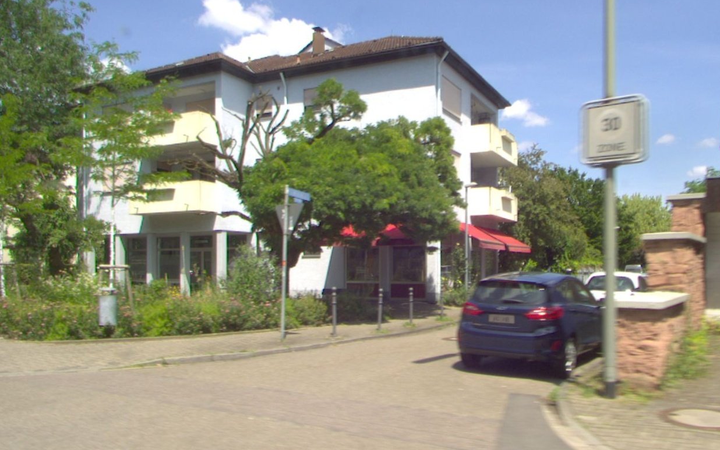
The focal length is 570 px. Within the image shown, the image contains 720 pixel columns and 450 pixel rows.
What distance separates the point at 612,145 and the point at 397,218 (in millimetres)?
10848

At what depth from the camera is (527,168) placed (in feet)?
104

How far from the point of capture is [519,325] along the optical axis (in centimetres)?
786

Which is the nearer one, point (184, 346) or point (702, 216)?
point (702, 216)

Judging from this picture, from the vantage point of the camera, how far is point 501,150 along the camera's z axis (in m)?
26.7

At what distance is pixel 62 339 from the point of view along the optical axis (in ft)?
39.6

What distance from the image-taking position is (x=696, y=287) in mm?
9251

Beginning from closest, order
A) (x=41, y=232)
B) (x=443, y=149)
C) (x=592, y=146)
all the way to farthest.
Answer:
1. (x=592, y=146)
2. (x=443, y=149)
3. (x=41, y=232)

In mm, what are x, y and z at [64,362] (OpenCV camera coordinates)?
(-4840, 2194, 9747)

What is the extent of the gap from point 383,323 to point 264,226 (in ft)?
14.6

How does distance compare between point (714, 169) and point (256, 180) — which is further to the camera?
point (714, 169)

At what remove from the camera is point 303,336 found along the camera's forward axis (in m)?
12.6

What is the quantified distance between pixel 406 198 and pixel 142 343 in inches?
302

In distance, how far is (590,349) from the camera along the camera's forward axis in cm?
964

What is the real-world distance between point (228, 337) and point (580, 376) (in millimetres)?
7409

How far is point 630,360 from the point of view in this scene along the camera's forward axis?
639 cm

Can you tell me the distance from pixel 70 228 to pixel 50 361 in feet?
44.8

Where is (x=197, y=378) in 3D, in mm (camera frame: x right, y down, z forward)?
(-2329, 2124, 8342)

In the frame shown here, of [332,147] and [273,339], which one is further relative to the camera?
[332,147]

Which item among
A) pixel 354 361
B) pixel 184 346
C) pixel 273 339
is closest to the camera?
pixel 354 361

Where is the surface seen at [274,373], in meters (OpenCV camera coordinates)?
(-1.26, 2.12, 8.49)

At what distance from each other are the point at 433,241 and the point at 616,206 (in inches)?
1440

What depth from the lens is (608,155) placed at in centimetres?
647
